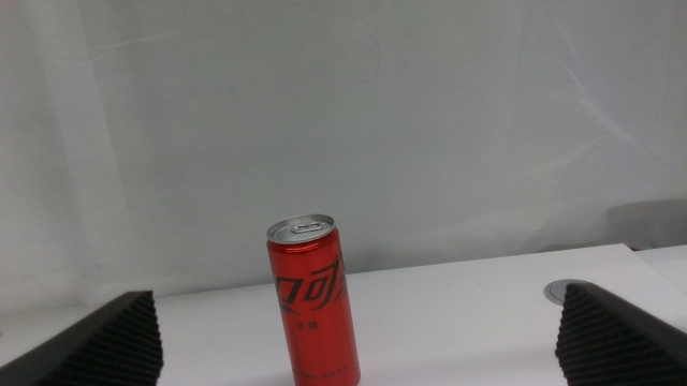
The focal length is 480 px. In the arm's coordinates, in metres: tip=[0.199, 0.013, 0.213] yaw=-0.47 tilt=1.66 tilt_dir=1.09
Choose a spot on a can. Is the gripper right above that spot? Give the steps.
Can: at (313, 306)
Where the gripper would land: below the picture
Error right in the picture ≈ -0.043 m
Error up in the picture ≈ 0.221 m
Picture right, in the arm's axes = (cos(yaw), sin(yaw)) = (cos(-0.47), sin(-0.47)) = (0.892, -0.453)
Picture up, in the arm's axes = (-sin(yaw), cos(yaw)) = (0.453, 0.892)
Move = error right * picture right + error up * picture up = -0.043 * (0.892, -0.453) + 0.221 * (0.453, 0.892) = (0.062, 0.217) m
Target = tip + move = (0.199, 0.013) + (0.062, 0.217) = (0.261, 0.230) m
Distance to move = sqrt(0.062^2 + 0.217^2) = 0.226 m
Lined up (within 0.02 m)? 0.226 >= 0.02, so no
